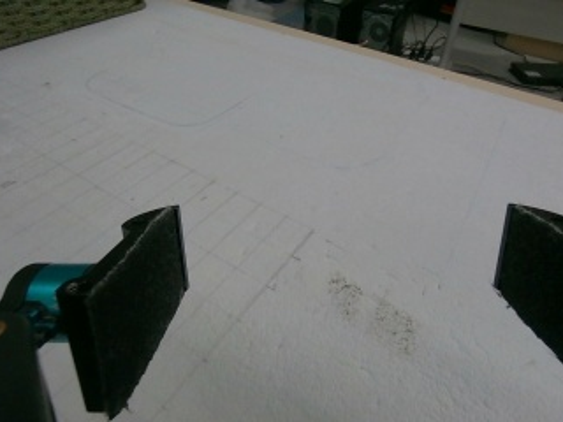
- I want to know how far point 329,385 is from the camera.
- about 16.2 cm
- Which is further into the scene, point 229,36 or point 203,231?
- point 229,36
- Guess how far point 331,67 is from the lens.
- about 39.3 cm
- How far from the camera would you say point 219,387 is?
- about 16.1 cm
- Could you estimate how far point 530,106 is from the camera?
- about 34.6 cm
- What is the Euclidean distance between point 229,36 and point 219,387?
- about 40.5 cm
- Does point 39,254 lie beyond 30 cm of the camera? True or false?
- false
